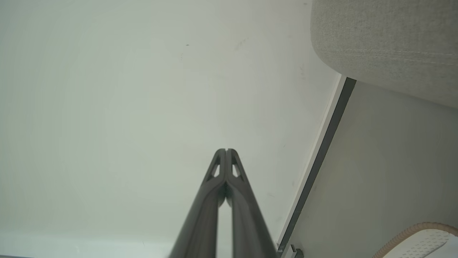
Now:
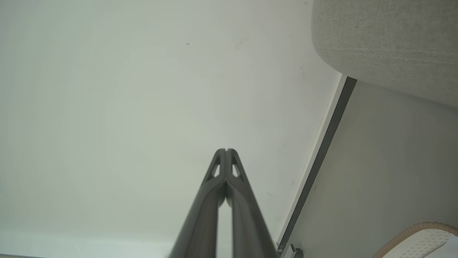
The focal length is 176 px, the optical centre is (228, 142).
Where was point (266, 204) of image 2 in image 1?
[266, 205]
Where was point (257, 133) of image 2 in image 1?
[257, 133]
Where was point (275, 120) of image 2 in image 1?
[275, 121]
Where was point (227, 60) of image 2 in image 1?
[227, 61]
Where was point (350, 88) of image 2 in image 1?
[349, 88]
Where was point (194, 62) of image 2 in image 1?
[194, 63]
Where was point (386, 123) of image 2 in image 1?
[386, 124]
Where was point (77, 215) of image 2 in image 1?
[77, 216]
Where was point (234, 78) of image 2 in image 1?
[234, 79]
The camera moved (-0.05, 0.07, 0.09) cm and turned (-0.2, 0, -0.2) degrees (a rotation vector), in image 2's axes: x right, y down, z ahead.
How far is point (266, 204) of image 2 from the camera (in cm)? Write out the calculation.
Same point in image 1: (266, 205)
Lens distortion: small
Corrected for the turn = (266, 205) rotated by (0.2, 0, 0.2) degrees = (266, 204)
Disparity in x = 266 − 266 = 0 px, too small to triangulate
Estimated depth ≈ 90.5 cm
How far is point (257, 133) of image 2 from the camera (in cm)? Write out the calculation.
Same point in image 1: (257, 133)
Lens distortion: small
Corrected for the turn = (257, 133) rotated by (0.2, 0, 0.2) degrees = (257, 132)
Disparity in y = 132 − 133 = -1 px, too small to triangulate
Estimated depth ≈ 69.9 cm
